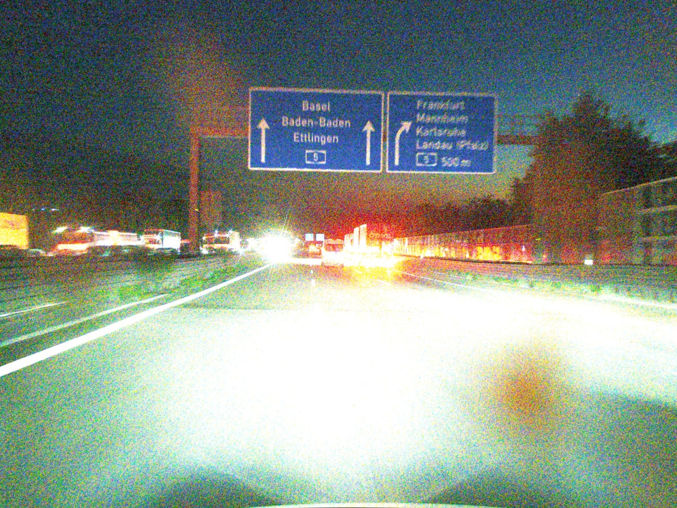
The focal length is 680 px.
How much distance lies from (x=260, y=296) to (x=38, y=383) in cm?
1428

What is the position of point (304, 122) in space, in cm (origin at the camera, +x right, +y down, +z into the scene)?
(-178, -658, 3573)

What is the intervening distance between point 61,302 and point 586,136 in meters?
35.2

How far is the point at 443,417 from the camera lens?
6.18 meters

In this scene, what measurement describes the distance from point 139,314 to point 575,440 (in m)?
11.8

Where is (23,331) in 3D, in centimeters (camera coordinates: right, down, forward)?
(-530, 125, 1159)

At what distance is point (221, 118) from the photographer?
1391 inches

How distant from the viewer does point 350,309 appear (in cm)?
1741

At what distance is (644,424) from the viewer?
590 cm

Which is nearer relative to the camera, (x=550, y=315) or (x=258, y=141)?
(x=550, y=315)

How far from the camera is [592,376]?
8212 millimetres

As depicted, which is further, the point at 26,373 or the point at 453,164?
the point at 453,164

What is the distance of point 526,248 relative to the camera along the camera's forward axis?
140ft

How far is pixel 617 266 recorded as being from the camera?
25421 millimetres

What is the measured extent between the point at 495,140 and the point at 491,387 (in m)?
30.2

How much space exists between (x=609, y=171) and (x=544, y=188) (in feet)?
22.9

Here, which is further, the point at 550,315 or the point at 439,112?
the point at 439,112

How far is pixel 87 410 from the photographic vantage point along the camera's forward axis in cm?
642

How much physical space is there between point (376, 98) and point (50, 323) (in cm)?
2574

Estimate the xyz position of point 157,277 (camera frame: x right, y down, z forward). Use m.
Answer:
(-5.77, 0.73, 21.85)

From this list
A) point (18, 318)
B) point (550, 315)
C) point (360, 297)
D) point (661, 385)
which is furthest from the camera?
point (360, 297)

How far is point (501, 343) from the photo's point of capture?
1115cm

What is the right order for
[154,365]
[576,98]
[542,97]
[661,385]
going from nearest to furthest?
[661,385], [154,365], [542,97], [576,98]
